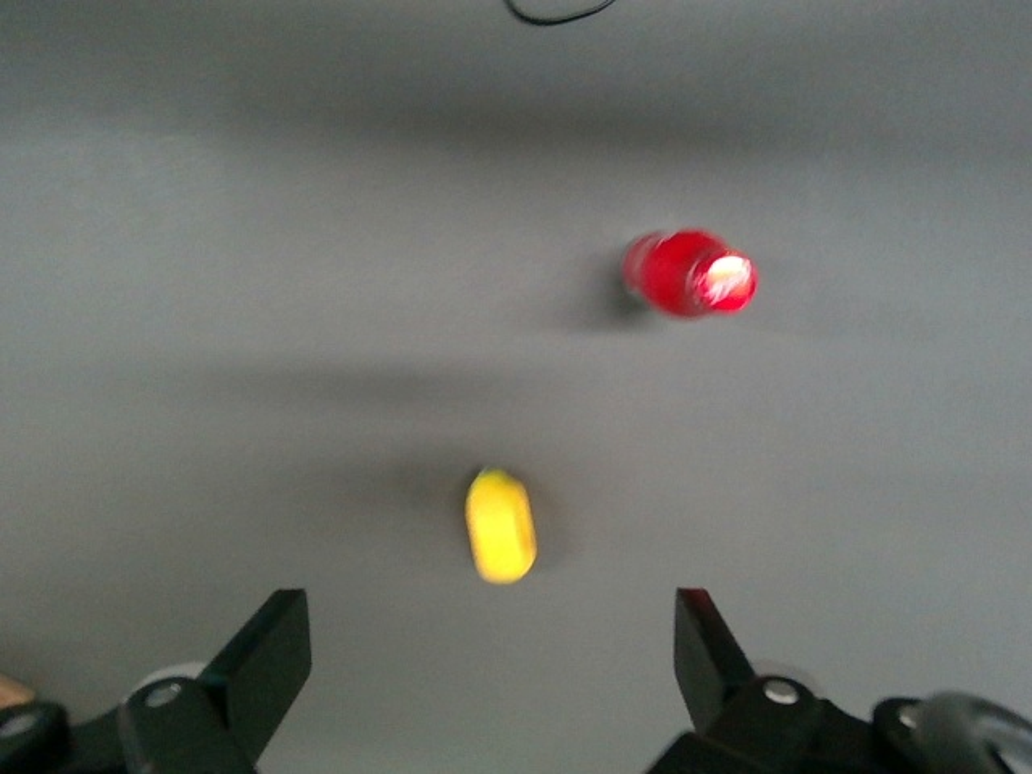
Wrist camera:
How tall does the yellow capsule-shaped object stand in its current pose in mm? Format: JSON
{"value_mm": 49}
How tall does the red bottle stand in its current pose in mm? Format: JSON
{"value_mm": 182}
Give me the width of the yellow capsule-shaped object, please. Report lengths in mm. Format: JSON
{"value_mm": 49}
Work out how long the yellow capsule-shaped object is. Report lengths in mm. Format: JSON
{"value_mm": 86}
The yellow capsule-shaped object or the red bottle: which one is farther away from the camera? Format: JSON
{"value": "yellow capsule-shaped object"}
